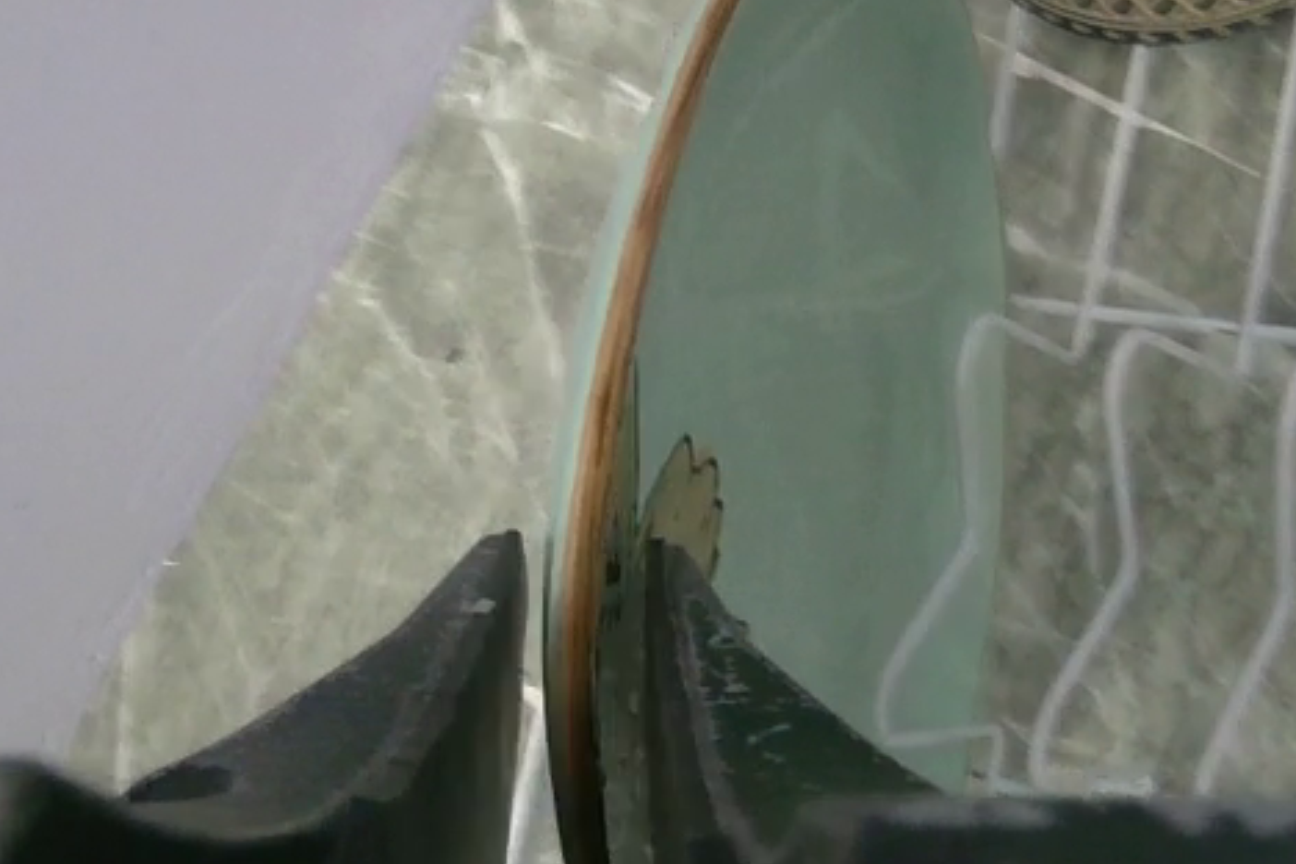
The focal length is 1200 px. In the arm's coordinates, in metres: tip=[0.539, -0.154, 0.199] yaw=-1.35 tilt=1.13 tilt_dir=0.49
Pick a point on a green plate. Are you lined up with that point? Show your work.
Green plate: at (765, 436)
Where the gripper would land if lowered straight down: (959, 605)
Offset right in the picture ≈ 0.013 m, after correcting for the viewing angle (in raw pixels, the point is left of the landing spot)
Offset up in the picture ≈ 0.021 m
Picture right, in the arm's axes = (cos(yaw), sin(yaw)) = (cos(-1.35), sin(-1.35)) = (0.219, -0.976)
Picture up, in the arm's axes = (-sin(yaw), cos(yaw)) = (0.976, 0.219)
Move = offset right * picture right + offset up * picture up = 0.013 * (0.219, -0.976) + 0.021 * (0.976, 0.219) = (0.023, -0.008) m
Goal = tip + move = (0.539, -0.154) + (0.023, -0.008) = (0.562, -0.162) m
Distance to move = sqrt(0.023^2 + (-0.008)^2) = 0.024 m
Lined up (within 0.02 m)? 0.024 >= 0.02, so no
